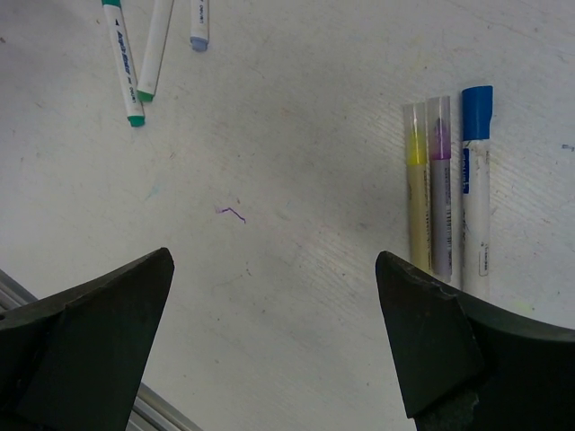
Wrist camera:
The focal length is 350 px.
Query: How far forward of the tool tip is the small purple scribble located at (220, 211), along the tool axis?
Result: 0.099 metres
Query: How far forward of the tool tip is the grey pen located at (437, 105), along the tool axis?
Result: 0.113 metres
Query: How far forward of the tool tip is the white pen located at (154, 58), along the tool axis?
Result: 0.183 metres
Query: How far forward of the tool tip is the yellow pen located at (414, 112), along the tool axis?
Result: 0.113 metres
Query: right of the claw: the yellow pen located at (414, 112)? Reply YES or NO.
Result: YES
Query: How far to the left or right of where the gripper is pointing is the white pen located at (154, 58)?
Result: left by 0.097 metres
